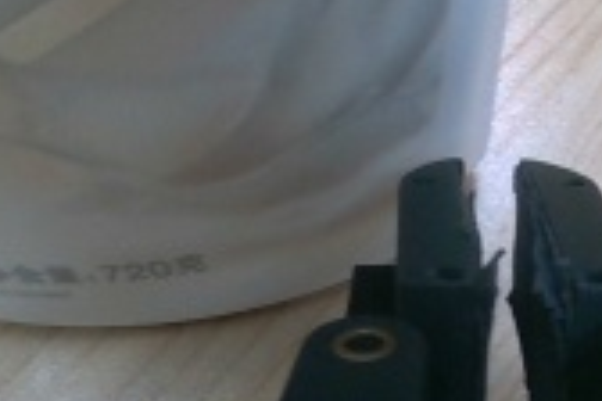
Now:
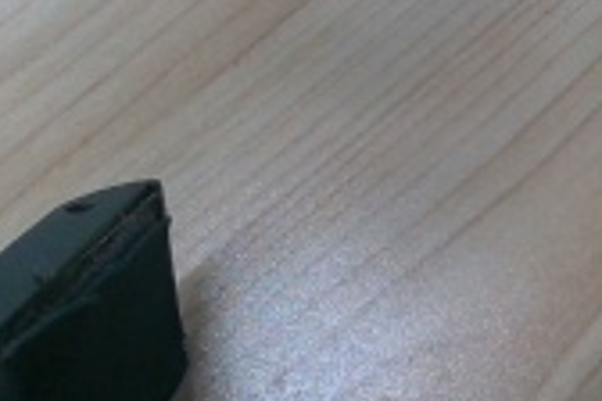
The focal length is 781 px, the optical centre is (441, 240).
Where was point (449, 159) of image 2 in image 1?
out of view
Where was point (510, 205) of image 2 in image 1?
out of view
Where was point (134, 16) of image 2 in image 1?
out of view
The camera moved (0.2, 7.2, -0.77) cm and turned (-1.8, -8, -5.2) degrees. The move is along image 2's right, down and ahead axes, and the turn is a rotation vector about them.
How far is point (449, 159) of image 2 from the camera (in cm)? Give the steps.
In image 1: out of view, so can't triangulate
Estimated depth ≈ 11.4 cm
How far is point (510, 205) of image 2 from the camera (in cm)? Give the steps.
In image 1: out of view, so can't triangulate
Estimated depth ≈ 11.1 cm
